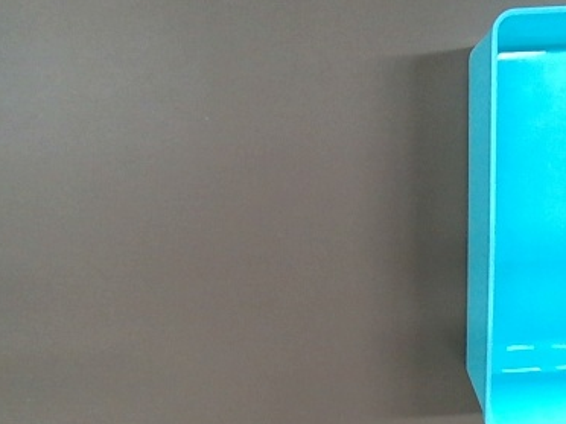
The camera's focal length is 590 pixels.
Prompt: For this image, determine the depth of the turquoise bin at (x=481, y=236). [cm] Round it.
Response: It's roughly 46 cm from the lens.

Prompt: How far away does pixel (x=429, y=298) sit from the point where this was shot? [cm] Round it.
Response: That's 53 cm.

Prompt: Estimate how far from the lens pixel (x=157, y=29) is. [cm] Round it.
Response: Maybe 52 cm.

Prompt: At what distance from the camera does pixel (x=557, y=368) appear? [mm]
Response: Close to 534 mm.

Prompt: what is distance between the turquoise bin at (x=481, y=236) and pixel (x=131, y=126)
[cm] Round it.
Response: About 31 cm.

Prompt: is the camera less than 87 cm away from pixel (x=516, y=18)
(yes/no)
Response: yes

